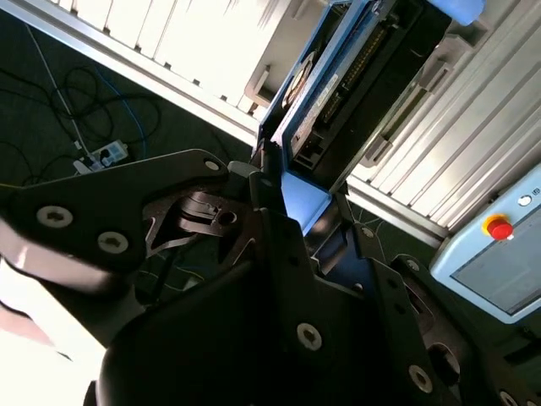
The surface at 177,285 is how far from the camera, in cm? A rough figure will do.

166 cm

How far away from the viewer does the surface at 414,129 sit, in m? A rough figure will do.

0.45 m

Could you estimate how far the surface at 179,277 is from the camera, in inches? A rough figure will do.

64 in

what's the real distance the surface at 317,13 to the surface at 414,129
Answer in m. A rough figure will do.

0.20 m

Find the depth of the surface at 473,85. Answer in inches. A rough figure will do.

17 in

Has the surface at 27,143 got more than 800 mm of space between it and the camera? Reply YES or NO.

YES

